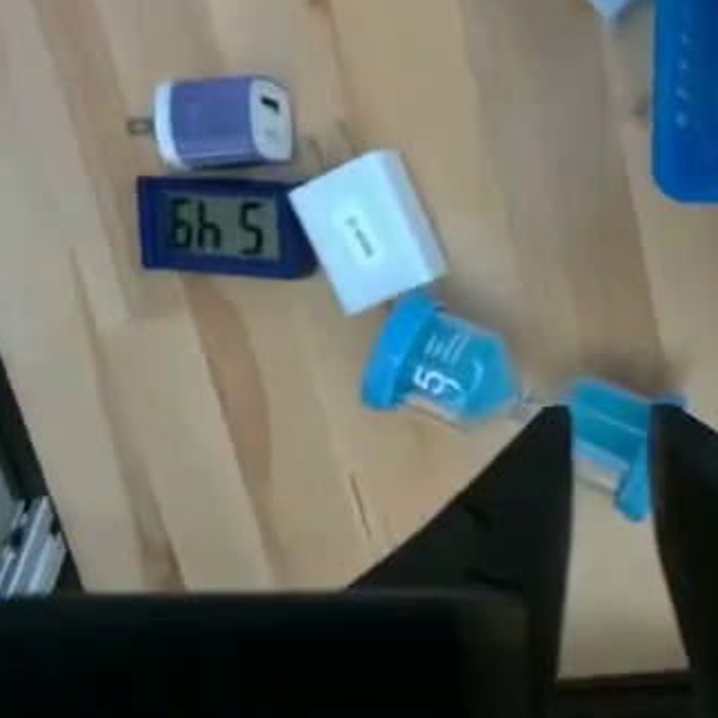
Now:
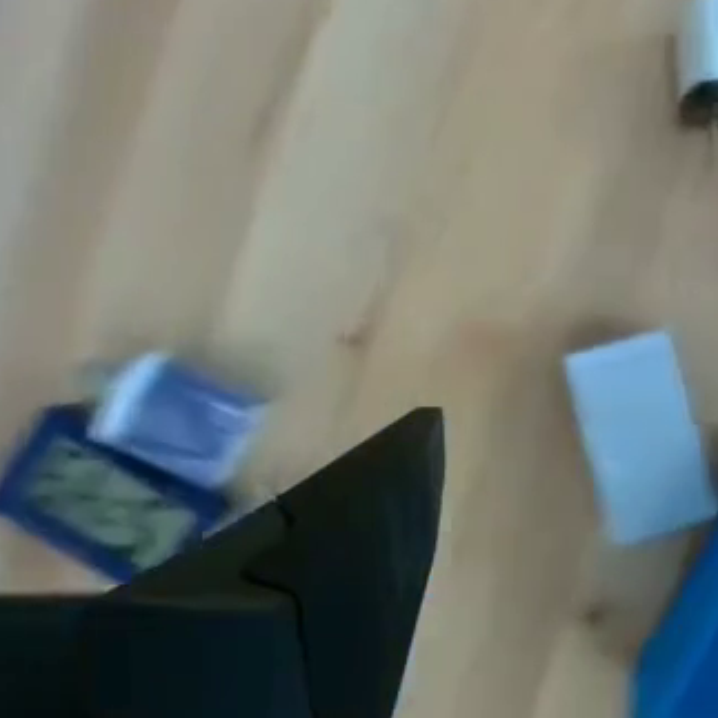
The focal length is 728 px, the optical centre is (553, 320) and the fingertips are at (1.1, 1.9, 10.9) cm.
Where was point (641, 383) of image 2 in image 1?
out of view
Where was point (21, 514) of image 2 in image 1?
[177, 262]
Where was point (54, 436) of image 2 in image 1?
[158, 193]
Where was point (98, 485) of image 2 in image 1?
[206, 215]
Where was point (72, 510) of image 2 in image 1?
[204, 241]
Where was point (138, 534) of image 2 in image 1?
[252, 235]
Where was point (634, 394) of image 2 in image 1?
out of view
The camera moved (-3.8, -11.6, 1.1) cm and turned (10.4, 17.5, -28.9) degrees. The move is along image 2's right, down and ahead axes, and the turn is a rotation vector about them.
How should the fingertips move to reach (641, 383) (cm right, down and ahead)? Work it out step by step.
In image 1: out of view, so can't triangulate
Depth ~ 22.8 cm
Right of the camera = (x - centre x) * depth / focal length = (641 - 553) * 22.8 / 728 = 2.8 cm
Down from the camera = (y - centre y) * depth / focal length = (383 - 320) * 22.8 / 728 = 2.0 cm
Offset = (right, down, depth) - fingertips = (2.8, 2.0, 22.8) - (1.1, 1.9, 10.9) = (1.7, 0.1, 11.9) cm
Would closing now pinch that exact spot? no
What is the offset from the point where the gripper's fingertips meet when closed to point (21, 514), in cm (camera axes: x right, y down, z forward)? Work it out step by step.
In image 1: (177, 262)
Lens distortion: small
Corrected for the turn = (177, 262) rotated by (-10.4, -17.5, 28.9) degrees = (-80, 118)
Disparity in y = 118 - 514 = -396 px
Pixels from centre = 118 - 320 = -202 px
Depth = (focal length * move down - pixels from centre * move ahead) / disparity = (728 * (-11.6) - (-202) * 1.1) / (-396) = (-8444.8 - (-222.2)) / (-396) = -8222.6 / (-396) = 20.8 cm
Right of the camera ~ -15.4 cm
Down from the camera ~ 5.6 cm
Offset = (right, down, depth) - fingertips = (-15.4, 5.6, 20.8) - (1.1, 1.9, 10.9) = (-16.5, 3.7, 9.9) cm
Would closing now pinch that exact spot? no
